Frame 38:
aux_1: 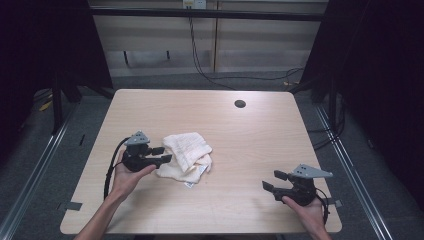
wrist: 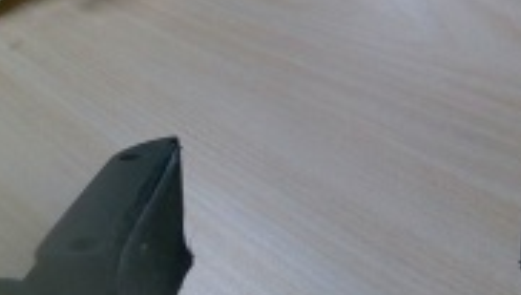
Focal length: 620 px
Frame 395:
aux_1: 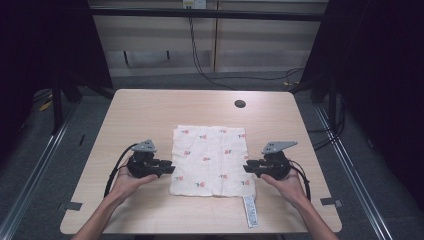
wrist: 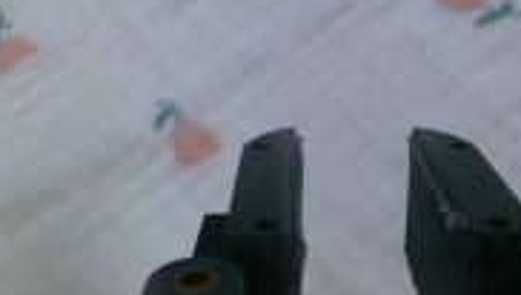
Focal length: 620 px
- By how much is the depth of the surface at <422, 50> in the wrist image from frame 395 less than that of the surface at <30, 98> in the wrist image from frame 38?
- 1.8 inches
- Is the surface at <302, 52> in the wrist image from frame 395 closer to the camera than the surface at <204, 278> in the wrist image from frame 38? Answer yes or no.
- no
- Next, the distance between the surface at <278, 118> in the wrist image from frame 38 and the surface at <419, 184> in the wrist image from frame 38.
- about 2.0 inches
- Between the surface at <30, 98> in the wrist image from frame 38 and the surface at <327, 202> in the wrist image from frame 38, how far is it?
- about 4.7 inches
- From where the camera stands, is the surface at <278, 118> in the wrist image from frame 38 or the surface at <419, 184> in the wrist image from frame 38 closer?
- the surface at <419, 184> in the wrist image from frame 38
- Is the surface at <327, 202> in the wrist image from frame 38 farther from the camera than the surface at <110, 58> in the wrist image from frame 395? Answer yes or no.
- no
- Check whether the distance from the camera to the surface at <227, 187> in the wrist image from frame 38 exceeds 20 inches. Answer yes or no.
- no
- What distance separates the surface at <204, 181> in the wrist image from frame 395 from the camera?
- about 6.8 inches
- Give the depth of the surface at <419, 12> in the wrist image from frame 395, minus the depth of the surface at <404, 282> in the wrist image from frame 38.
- 1.5 inches
